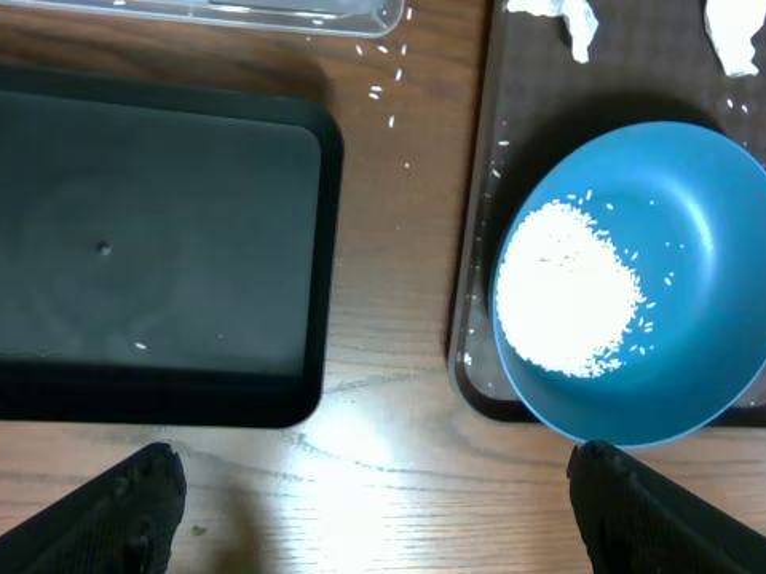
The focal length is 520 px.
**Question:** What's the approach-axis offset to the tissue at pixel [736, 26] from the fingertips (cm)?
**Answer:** approximately 30.2 centimetres

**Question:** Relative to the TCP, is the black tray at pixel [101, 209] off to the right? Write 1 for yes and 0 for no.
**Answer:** 0

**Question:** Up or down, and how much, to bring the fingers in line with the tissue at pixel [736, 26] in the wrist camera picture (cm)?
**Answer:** up 7.9 centimetres

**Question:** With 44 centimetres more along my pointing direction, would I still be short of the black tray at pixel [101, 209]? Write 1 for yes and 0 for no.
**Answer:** 0

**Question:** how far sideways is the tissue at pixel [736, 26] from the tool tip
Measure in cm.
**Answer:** right 23.4 centimetres

